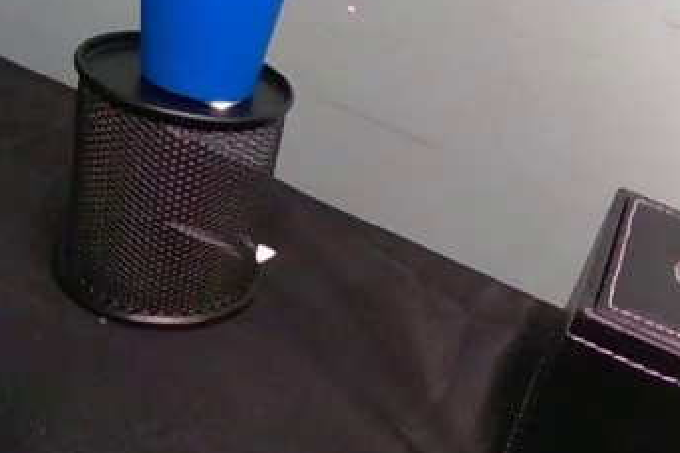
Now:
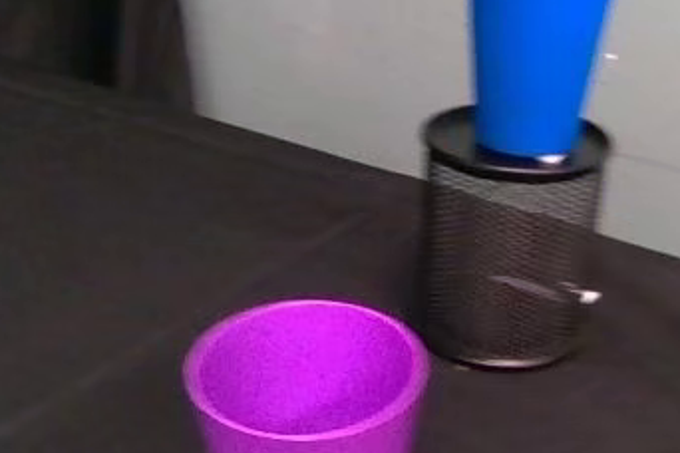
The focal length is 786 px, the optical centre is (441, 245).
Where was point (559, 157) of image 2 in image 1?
[234, 105]
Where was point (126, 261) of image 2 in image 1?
out of view
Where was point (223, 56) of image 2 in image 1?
out of view
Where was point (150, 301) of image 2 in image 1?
out of view
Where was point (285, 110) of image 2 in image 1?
out of view
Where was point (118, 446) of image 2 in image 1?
out of view
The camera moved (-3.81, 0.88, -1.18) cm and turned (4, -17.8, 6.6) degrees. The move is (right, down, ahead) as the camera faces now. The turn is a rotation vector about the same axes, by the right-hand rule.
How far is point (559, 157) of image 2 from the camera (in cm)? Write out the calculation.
Same point in image 1: (234, 105)
Lens distortion: small
Corrected for the turn = (234, 105) rotated by (-4, 17.8, -6.6) degrees = (472, 175)
Parallax in x = 472 - 559 = -87 px
Pixels from centre = 472 - 441 = 31 px
Depth = (focal length · move right - pixels from centre · move ahead) / parallax = (786 · (-3.81) - 31 · (-1.18)) / (-87) = (-2994.66 - (-36.58)) / (-87) = -2958.08 / (-87) = 34.0 cm
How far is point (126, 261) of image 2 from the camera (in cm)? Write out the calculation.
Same point in image 1: out of view, so can't triangulate
Estimated depth ≈ 42.1 cm
